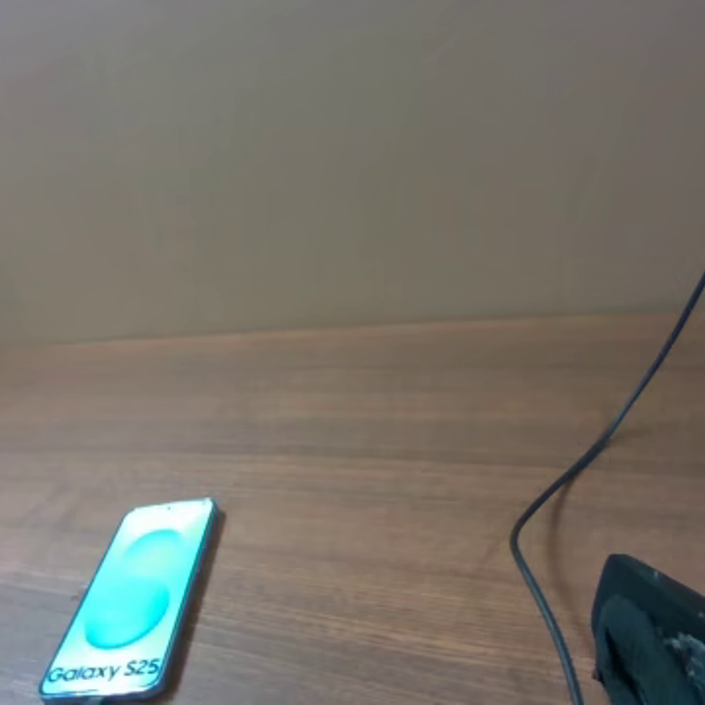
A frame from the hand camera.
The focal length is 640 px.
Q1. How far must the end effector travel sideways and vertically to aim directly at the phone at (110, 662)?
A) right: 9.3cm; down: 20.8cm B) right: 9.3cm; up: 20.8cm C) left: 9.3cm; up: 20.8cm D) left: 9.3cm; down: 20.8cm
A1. D) left: 9.3cm; down: 20.8cm

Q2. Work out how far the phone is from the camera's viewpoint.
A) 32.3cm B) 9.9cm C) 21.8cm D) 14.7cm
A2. A) 32.3cm

